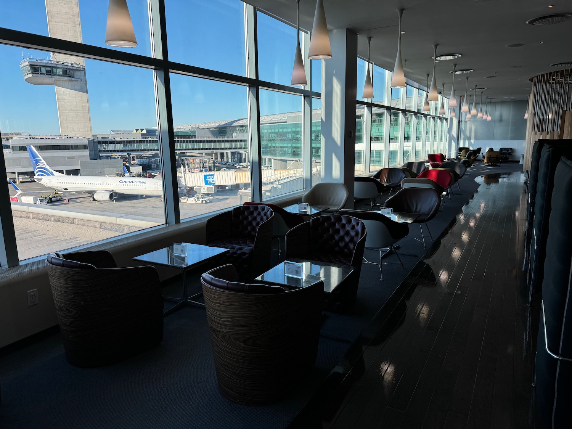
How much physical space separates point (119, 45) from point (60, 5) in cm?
157

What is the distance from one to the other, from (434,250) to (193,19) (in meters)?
4.85

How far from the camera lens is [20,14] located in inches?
133

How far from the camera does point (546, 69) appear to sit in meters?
11.3

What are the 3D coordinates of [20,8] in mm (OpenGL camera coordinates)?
(-2399, 1857, -3379)

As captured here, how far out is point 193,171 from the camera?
5508 mm

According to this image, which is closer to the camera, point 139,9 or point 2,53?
point 2,53

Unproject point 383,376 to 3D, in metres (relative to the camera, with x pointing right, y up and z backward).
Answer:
(0.71, -1.18, -2.72)

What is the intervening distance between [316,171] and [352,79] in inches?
80.4

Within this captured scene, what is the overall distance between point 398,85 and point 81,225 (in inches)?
185

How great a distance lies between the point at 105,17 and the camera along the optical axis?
13.5 ft

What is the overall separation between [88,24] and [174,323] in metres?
3.21

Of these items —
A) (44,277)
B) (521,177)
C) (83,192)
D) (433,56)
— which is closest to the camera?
(44,277)

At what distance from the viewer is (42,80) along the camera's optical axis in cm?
374

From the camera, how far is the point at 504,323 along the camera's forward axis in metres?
3.49

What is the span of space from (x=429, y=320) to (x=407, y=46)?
6.48 meters

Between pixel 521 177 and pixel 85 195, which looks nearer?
pixel 85 195

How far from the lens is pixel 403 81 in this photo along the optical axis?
5.60 m

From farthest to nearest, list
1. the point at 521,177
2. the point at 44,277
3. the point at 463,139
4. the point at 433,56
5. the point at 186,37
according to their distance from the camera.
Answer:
the point at 463,139
the point at 521,177
the point at 433,56
the point at 186,37
the point at 44,277

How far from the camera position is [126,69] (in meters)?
4.45

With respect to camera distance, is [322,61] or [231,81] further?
[322,61]

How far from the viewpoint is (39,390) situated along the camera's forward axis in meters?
2.65

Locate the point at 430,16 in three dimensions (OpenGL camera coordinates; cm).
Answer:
(230, 316, -597)
